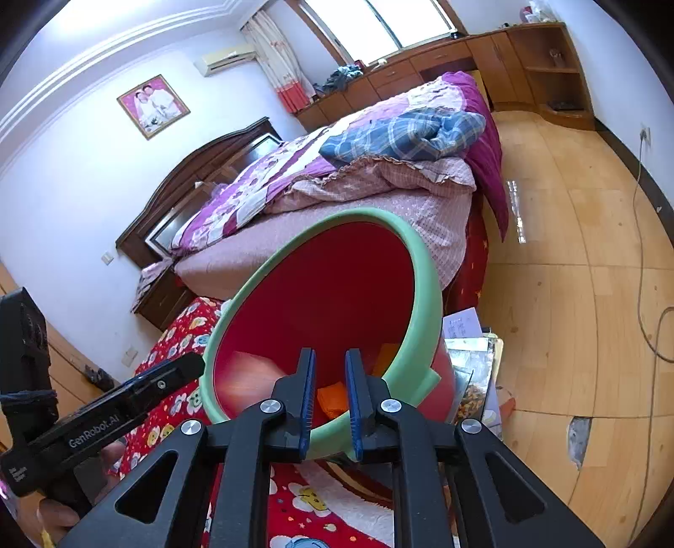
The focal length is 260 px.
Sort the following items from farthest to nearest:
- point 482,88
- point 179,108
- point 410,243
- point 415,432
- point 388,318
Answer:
point 179,108, point 482,88, point 388,318, point 410,243, point 415,432

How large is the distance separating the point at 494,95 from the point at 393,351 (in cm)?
257.0

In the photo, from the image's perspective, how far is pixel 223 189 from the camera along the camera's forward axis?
208.6 cm

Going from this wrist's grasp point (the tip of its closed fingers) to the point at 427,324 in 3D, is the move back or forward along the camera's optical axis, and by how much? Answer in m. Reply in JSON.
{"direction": "forward", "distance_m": 0.020}

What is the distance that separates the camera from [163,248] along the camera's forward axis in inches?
69.43

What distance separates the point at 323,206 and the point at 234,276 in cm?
51.5

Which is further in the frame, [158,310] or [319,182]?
[158,310]

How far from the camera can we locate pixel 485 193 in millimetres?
536

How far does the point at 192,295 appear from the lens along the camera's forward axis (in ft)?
5.791

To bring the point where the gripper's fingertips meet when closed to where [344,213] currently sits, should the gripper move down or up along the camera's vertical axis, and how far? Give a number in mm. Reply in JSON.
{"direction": "up", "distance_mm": 114}

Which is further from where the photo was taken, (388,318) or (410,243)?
(388,318)

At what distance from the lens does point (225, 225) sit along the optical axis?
1.260 meters

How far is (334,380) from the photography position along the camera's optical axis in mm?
394

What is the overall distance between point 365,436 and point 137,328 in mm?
2325

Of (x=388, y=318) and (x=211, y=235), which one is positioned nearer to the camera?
(x=388, y=318)

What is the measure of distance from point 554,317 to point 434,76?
2447 mm

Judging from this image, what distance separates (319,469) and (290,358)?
0.175 m

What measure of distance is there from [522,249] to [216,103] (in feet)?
9.816

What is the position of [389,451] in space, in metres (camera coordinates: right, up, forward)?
(0.017, -0.048, 0.064)

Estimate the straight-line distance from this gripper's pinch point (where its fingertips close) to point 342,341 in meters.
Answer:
0.265

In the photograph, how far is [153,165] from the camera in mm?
1740

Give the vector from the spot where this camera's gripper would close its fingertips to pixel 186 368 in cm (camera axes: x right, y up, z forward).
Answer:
(-9.6, -1.6, 1.7)

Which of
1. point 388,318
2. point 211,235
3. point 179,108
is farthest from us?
point 179,108

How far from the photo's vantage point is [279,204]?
0.891 m

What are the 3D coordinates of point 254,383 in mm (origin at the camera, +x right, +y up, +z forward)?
(-87, -108, 273)

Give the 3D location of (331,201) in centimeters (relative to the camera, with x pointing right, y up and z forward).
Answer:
(0.1, 23.0, 66.4)

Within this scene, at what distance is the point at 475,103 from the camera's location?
2.281 feet
